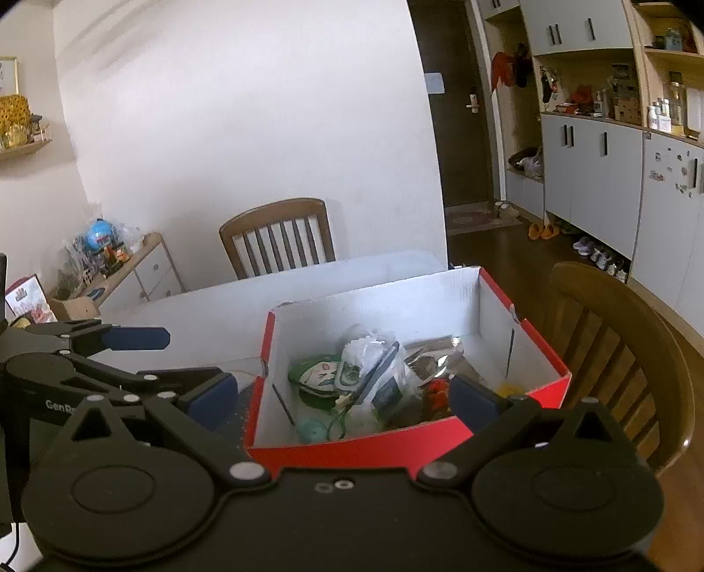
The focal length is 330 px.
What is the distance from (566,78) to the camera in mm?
1634

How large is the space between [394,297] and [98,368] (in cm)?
34.4

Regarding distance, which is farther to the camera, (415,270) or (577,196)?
(577,196)

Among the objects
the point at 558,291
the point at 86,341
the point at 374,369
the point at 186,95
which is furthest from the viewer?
the point at 186,95

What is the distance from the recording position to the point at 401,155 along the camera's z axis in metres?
1.276

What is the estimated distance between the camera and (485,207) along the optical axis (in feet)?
9.417

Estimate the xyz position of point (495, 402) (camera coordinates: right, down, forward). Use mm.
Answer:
(45, 30, 87)

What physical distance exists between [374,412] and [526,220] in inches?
111.72

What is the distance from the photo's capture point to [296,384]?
40.1cm

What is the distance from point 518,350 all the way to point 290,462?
0.256 meters

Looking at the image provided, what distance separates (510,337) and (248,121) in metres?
1.254

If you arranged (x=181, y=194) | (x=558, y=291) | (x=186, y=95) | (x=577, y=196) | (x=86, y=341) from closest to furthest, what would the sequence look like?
(x=86, y=341)
(x=558, y=291)
(x=186, y=95)
(x=181, y=194)
(x=577, y=196)

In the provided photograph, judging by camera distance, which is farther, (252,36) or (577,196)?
(577,196)

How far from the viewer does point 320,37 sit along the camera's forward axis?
98.6 cm

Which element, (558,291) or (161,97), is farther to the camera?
(161,97)

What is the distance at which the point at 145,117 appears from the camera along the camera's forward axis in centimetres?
105.4

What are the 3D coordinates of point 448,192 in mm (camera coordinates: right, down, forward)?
(982, -1038, 2894)

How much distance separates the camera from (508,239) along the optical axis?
2341 millimetres

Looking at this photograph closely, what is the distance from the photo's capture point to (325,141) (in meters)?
1.220

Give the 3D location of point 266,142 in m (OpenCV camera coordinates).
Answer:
(-0.319, -0.646, 1.198)

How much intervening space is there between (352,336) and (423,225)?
114.2 cm

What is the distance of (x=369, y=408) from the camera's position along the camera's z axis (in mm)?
311

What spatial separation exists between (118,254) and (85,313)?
39.5cm
